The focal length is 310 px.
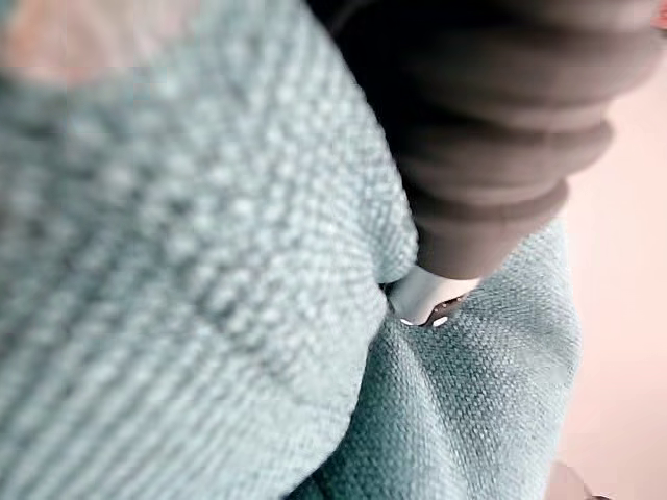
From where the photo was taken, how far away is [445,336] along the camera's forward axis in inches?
3.60

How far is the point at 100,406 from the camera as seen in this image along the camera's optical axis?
43mm

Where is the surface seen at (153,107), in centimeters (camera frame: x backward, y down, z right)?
(-4.3, -2.0, -2.5)

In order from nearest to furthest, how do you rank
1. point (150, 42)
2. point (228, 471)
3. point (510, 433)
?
point (150, 42) < point (228, 471) < point (510, 433)

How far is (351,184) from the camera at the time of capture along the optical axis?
0.188 feet

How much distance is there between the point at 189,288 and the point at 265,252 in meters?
0.012

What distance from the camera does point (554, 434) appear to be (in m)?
0.101

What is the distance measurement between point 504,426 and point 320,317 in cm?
6.3

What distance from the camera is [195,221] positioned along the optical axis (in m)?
0.047

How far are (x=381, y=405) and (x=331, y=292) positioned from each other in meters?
0.034

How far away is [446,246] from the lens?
71 mm

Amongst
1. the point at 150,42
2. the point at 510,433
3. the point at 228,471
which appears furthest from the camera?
the point at 510,433

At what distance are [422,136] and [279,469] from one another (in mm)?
75

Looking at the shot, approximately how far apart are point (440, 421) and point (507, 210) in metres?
0.054

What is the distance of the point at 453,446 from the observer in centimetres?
7.9

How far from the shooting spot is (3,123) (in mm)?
38

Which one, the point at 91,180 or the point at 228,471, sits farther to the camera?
the point at 228,471

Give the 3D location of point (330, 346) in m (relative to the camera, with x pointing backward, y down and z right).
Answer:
(-0.065, 0.018, -0.002)

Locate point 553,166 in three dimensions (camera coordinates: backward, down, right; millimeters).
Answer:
(-61, -18, 42)

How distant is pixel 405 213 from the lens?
6.4 centimetres

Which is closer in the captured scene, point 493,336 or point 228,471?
point 228,471

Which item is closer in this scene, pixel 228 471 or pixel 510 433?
pixel 228 471

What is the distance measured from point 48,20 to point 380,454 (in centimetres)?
9.1
